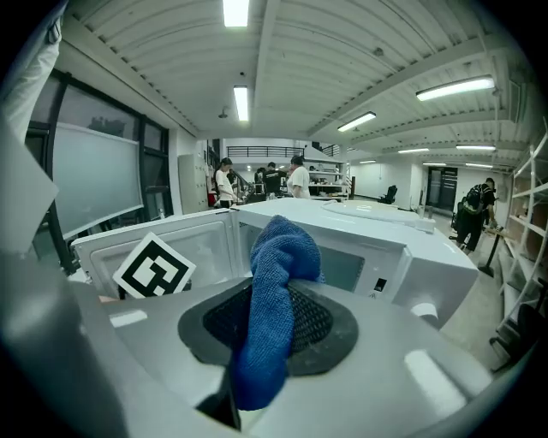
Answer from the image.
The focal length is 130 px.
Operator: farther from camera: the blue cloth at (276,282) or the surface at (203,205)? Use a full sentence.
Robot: Of the blue cloth at (276,282) and the surface at (203,205), the more remote from the camera is the surface at (203,205).
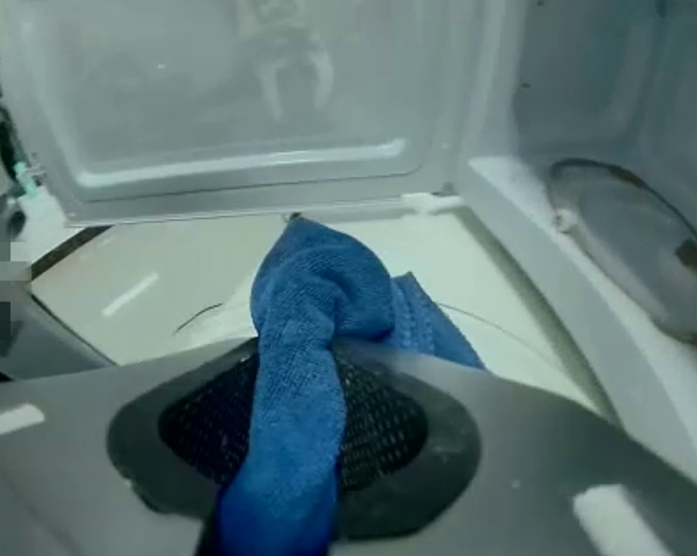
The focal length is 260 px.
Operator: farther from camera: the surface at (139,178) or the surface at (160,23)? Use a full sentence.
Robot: Of the surface at (139,178) and the surface at (160,23), the more remote from the camera is the surface at (139,178).
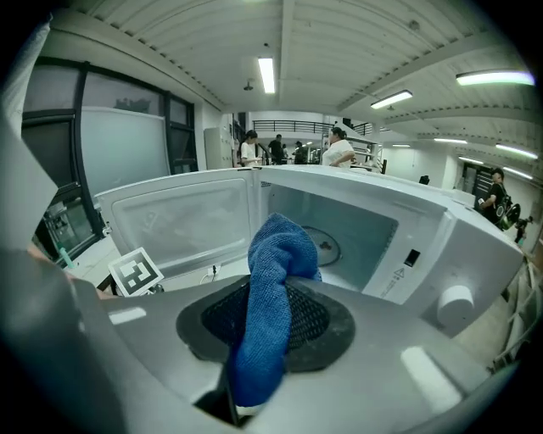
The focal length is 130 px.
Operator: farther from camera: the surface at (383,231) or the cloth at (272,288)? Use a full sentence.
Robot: Of the surface at (383,231) and the cloth at (272,288), the more remote from the camera is the surface at (383,231).
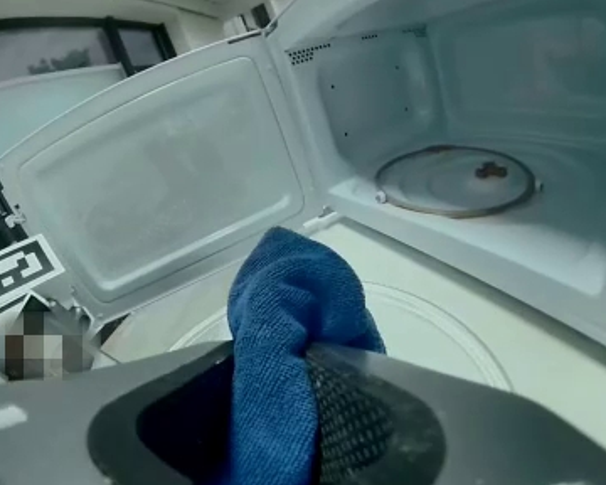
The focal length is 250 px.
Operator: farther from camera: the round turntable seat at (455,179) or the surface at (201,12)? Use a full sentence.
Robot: Of the round turntable seat at (455,179) and the surface at (201,12), the more remote from the camera is the surface at (201,12).
